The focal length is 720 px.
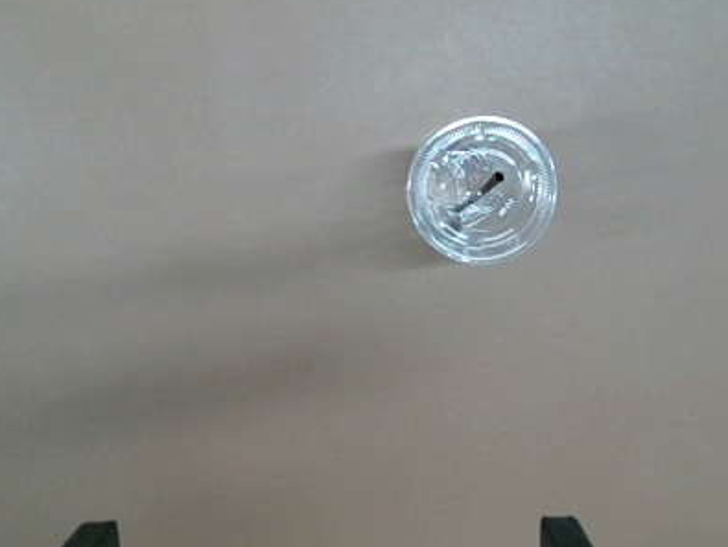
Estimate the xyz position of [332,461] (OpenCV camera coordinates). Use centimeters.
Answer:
(-2.9, 17.4, 66.0)

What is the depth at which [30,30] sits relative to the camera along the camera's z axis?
1.938 feet

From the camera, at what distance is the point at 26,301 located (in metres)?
0.64

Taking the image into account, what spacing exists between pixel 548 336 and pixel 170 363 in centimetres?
33.9

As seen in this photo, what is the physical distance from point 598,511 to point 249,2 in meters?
0.55

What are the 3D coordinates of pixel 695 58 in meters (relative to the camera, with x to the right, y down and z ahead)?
(0.273, -0.178, 0.578)

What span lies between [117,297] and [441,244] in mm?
312

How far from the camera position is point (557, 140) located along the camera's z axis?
1.953ft

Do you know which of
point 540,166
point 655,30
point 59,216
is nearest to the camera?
point 540,166

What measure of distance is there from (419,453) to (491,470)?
0.07 metres

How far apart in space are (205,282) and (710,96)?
45.7cm

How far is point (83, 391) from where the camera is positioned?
65.4cm

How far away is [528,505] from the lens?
26.10 inches

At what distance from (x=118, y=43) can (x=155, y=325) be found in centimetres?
24.2

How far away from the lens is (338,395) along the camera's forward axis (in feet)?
2.12

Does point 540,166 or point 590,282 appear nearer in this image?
point 540,166

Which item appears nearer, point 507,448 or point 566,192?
point 566,192

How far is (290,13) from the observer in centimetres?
58.1

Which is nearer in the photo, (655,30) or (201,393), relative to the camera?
(655,30)

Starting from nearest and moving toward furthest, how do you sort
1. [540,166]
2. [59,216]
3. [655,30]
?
[540,166] → [655,30] → [59,216]

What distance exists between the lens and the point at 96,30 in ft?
1.93

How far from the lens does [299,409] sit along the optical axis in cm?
65.1

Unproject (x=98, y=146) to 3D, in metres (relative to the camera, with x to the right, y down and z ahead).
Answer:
(-0.225, -0.108, 0.608)
